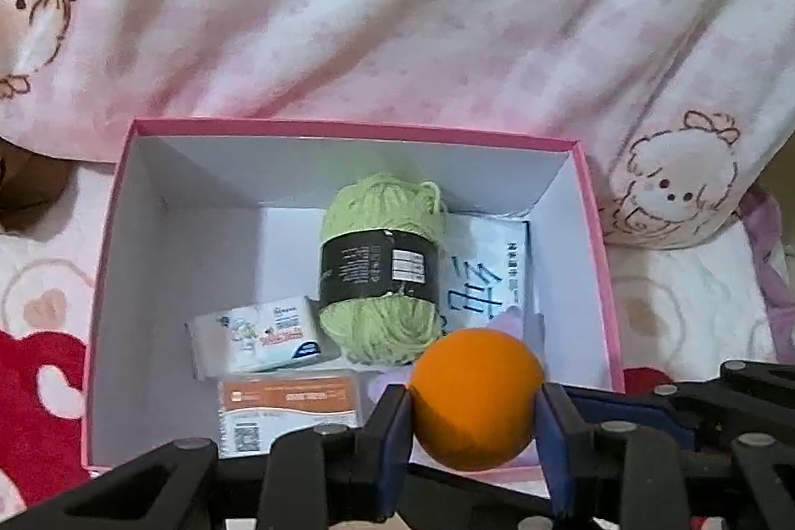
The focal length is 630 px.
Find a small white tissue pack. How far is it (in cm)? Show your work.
Location: (255, 335)
Edge pixels: (256, 303), (269, 373)
Span in pixels = √((269 - 256)² + (373 - 303)²) = 71 px
True span ≈ 4.6 cm
Depth = focal length · true span / span in pixels = 630 · 4.6 / 71 = 40.8 cm
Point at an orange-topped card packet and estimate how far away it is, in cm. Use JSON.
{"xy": [289, 410], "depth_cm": 36.0}
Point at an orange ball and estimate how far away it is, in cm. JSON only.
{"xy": [475, 397], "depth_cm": 15.3}
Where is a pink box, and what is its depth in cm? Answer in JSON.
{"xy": [598, 274], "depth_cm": 37.1}
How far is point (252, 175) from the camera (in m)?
0.40
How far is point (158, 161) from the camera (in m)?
0.37
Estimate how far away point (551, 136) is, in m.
0.39
